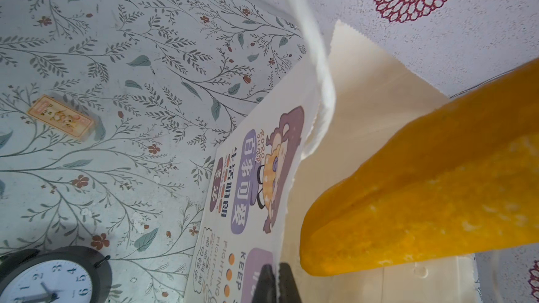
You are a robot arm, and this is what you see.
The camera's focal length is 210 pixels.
Suppose a robot drags the small tan card @ (48, 110) a little to the right. Relative to the image, is that toward the centre or away from the centre?
(A) away from the centre (B) toward the centre
B
If the small tan card @ (48, 110) were pushed directly toward the centre of the photo, which way would it move in the image, left or right?
(A) right (B) left
A
